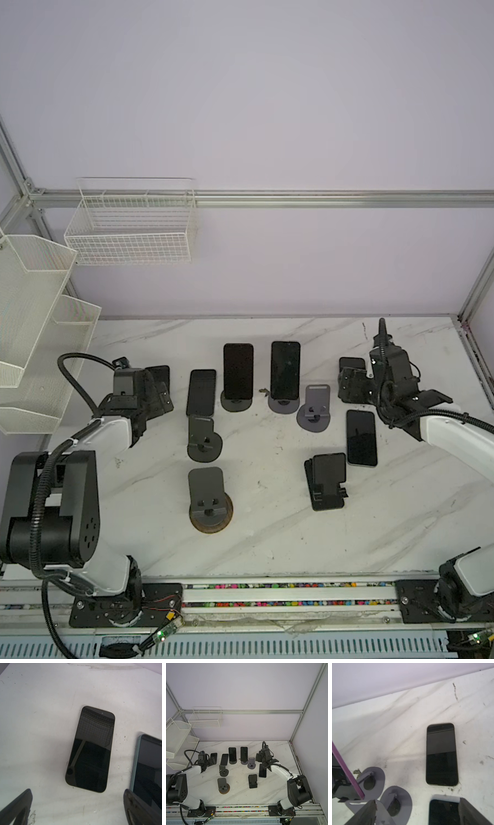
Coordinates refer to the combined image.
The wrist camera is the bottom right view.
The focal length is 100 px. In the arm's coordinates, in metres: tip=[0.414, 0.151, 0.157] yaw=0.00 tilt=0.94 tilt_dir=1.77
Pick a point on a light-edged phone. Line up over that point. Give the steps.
Light-edged phone: at (442, 816)
Going straight down, the gripper lands at: (431, 799)
Error right in the image: about 0.020 m
Error up in the image: about -0.028 m
Image right, in the arm's axes = (cos(yaw), sin(yaw)) = (cos(0.00), sin(0.00)) = (1.000, 0.000)
Image up, in the arm's axes = (-sin(yaw), cos(yaw)) = (0.000, 1.000)
Move = error right * image right + error up * image up = 0.020 * (1.000, 0.000) + (-0.028) * (0.000, 1.000) = (0.020, -0.028) m
Target = tip + move = (0.414, 0.151) + (0.020, -0.028) = (0.434, 0.123) m
Distance to move = sqrt(0.020^2 + (-0.028)^2) = 0.034 m
Lined up to begin with (within 0.02 m)? 0.034 >= 0.02, so no
